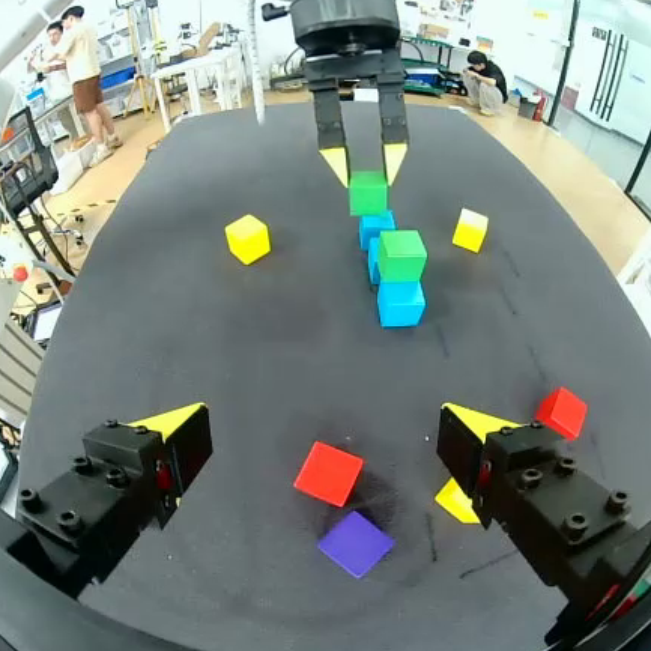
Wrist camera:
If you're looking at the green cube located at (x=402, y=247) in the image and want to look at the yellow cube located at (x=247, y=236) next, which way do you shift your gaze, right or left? left
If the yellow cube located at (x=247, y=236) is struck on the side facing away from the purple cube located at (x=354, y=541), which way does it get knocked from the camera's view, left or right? right
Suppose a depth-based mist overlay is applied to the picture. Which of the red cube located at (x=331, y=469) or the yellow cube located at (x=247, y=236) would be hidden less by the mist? the red cube
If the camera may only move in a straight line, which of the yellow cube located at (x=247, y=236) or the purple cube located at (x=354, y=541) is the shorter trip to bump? the purple cube
